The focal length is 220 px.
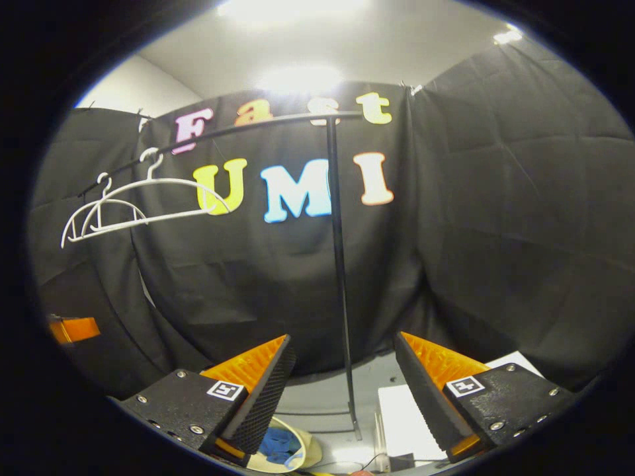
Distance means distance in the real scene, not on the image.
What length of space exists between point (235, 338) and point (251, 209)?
75.2 centimetres

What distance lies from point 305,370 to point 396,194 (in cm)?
120.6

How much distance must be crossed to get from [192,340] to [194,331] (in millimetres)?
92

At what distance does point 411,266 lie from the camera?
0.967 meters

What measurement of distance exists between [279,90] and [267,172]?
575mm

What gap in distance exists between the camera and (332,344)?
98.3 centimetres

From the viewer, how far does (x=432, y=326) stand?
34.43 inches

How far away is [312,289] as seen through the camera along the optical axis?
91.9cm

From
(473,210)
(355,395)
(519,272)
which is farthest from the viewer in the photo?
(355,395)

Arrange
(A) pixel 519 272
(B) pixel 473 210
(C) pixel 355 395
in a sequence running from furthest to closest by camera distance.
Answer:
(C) pixel 355 395
(B) pixel 473 210
(A) pixel 519 272

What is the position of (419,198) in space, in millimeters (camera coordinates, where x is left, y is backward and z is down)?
(-489, -926, -225)

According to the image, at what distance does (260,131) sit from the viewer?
2.990ft

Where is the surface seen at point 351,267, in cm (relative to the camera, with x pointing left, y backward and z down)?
(-15.0, -92.6, 14.9)

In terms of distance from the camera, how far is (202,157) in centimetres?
91.8

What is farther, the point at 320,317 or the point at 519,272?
the point at 320,317

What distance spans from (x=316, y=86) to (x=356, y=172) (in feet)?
2.131

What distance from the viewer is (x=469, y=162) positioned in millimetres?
560

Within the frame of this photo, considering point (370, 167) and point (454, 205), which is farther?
point (370, 167)

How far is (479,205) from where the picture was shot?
543 millimetres

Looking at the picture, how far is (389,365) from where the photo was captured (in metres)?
0.970

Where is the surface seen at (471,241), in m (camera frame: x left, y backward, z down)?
(-0.524, -0.591, 0.011)

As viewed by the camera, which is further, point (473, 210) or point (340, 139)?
point (340, 139)

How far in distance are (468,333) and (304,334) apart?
2.458 ft
